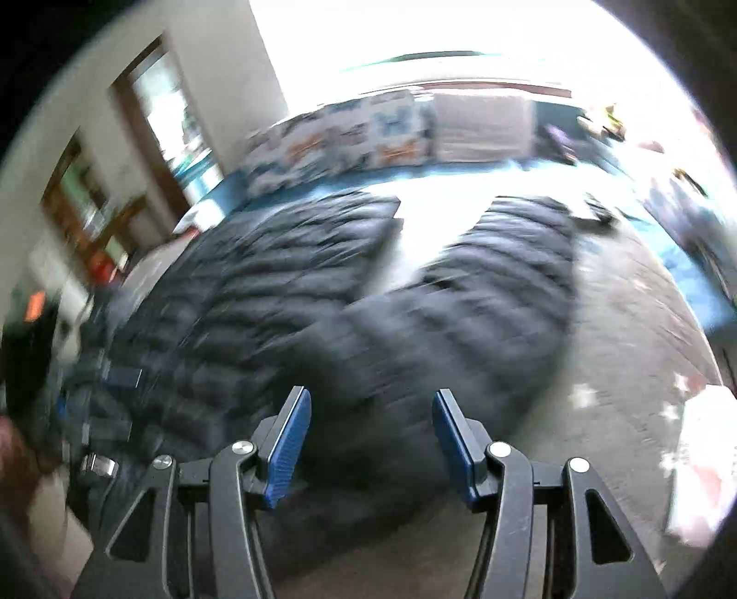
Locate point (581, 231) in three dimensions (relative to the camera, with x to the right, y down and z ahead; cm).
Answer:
(28.2, -12.0, 29.1)

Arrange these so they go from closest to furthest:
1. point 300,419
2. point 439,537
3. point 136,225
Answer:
point 300,419
point 439,537
point 136,225

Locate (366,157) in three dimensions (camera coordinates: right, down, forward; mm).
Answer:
(-33, -1009, 1549)

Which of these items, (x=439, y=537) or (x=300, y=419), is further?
(x=439, y=537)

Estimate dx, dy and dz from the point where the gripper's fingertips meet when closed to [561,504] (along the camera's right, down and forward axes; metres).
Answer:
(0.049, 0.012, -0.079)

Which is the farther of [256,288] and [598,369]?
[256,288]

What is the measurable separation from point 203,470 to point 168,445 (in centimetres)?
18.1

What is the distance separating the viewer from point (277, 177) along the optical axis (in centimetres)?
169.0

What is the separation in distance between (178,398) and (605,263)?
18.56 inches

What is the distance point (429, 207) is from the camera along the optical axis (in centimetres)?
41.3

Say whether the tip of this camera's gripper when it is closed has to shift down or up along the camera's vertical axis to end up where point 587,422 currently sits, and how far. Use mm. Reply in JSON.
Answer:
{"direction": "down", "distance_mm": 36}

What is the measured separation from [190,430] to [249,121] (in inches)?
88.93

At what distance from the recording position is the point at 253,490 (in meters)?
0.058

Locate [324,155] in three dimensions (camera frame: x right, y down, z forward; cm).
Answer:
(-30.1, -105.8, 158.8)

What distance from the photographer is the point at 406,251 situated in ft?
1.134

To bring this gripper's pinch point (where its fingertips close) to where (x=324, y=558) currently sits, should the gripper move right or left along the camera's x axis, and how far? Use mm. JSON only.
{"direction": "left", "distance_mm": 30}

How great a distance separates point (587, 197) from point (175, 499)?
54.3 centimetres

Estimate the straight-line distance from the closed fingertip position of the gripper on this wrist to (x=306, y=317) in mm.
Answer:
126

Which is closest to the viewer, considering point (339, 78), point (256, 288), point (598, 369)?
point (598, 369)

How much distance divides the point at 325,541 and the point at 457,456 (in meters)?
0.126

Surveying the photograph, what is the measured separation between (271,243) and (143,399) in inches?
9.84

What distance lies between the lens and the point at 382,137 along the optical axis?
1462mm

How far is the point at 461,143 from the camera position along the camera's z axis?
139.5cm

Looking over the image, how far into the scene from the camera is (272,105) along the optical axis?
152.5 centimetres

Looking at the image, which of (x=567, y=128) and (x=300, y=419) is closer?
(x=300, y=419)

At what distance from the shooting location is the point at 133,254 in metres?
2.685

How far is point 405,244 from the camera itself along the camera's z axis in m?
0.357
